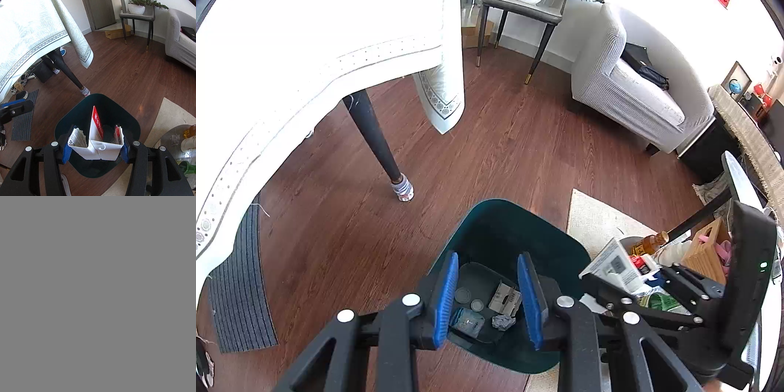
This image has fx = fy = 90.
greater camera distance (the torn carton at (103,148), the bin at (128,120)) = bin
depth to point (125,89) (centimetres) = 64.8
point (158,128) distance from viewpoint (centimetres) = 44.6
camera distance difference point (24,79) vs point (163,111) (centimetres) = 51.1
